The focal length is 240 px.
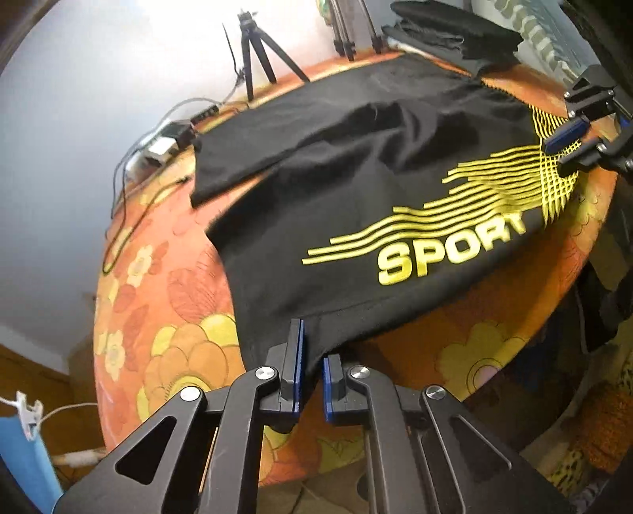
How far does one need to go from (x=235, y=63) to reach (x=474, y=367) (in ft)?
2.114

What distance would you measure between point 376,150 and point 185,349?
0.243 meters

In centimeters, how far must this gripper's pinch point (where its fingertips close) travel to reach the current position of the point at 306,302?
3.2

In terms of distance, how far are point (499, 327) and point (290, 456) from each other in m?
0.152

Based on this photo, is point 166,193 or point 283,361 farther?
point 166,193

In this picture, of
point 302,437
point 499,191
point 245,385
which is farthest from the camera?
point 499,191

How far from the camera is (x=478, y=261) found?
12.7 cm

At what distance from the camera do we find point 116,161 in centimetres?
41.6

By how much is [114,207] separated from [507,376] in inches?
27.52

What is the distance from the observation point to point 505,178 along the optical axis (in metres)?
0.155

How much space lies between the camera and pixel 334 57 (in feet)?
1.502

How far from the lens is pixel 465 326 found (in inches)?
4.82

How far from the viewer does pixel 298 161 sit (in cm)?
20.8

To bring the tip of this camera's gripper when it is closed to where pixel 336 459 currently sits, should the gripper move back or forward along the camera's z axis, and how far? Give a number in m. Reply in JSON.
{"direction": "back", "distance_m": 0.021}

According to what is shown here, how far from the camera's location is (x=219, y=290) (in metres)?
0.197

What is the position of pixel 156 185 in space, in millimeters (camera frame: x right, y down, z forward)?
(-293, -147, 374)

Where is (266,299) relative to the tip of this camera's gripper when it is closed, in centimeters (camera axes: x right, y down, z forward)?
(-3.2, -1.0, 4.1)

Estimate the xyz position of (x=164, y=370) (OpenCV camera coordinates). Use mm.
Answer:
(-136, 98, 179)

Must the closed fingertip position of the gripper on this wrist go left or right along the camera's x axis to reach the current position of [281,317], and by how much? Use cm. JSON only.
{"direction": "left", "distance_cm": 2.1}

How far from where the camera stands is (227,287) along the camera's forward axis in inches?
7.68

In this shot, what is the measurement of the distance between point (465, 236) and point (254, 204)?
0.173m

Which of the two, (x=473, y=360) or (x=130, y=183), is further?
(x=130, y=183)

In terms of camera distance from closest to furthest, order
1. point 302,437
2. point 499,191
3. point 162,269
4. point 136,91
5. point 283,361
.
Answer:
point 283,361, point 302,437, point 499,191, point 162,269, point 136,91

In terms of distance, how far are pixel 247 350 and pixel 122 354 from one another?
0.195 m

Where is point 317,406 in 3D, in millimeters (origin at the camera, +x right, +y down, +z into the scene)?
(3, 85, 129)

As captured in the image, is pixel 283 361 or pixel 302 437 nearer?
pixel 283 361

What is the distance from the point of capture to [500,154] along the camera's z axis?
0.165 metres
